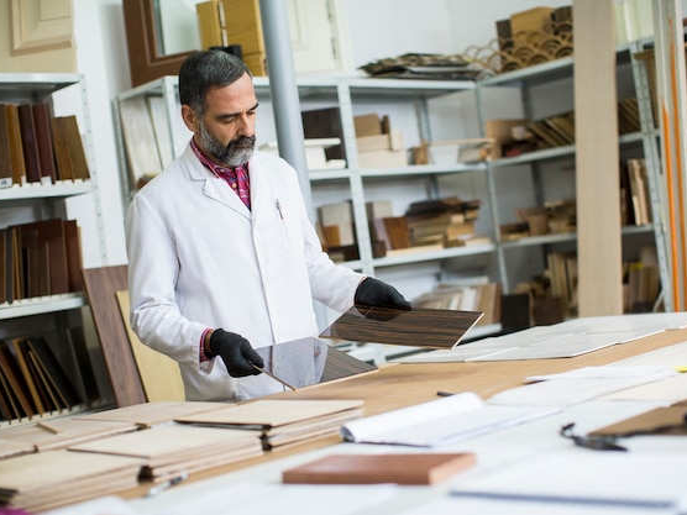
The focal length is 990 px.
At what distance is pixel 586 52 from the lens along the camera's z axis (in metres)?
4.80

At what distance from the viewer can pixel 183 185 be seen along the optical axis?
261 cm

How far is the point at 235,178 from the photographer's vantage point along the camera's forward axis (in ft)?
8.79

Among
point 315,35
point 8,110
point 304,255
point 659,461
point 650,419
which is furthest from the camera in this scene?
point 315,35

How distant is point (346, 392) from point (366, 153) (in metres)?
3.16

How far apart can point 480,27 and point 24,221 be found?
9.67 ft

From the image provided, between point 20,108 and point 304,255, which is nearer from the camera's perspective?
point 304,255

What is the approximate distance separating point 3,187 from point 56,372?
0.76 meters

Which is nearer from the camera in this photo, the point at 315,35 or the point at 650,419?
the point at 650,419

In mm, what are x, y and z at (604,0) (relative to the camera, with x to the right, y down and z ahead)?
(1241, -1220, 4704)

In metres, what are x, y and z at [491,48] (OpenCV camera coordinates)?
(0.84, -1.18, 5.60)

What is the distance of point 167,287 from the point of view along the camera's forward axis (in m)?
2.47

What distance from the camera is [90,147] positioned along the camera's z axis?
4059mm

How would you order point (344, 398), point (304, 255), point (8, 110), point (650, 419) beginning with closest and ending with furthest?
point (650, 419)
point (344, 398)
point (304, 255)
point (8, 110)

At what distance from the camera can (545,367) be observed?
2.08 m

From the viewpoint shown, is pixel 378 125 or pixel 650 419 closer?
pixel 650 419

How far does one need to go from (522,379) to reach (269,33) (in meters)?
1.86

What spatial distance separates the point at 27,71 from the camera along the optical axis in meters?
4.12

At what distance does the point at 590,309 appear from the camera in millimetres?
4727

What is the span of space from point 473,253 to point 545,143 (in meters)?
0.86

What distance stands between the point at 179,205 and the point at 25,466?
1203 millimetres

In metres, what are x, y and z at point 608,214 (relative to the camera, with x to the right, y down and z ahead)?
(1.26, -0.21, 4.71)

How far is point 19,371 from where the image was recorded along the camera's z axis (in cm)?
387
